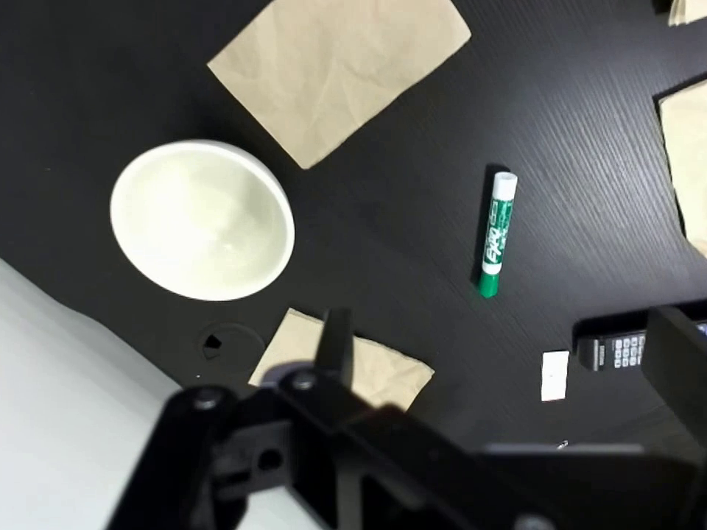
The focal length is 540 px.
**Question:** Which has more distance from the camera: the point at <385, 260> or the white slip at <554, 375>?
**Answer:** the white slip at <554, 375>

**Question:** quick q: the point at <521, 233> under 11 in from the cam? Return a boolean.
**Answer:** false

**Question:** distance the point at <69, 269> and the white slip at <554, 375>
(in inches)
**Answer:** around 19.1 in

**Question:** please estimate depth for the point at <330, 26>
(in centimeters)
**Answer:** around 38.7 cm

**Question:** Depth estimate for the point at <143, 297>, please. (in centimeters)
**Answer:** around 51.7 cm

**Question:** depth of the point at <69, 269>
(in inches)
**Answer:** around 19.8 in

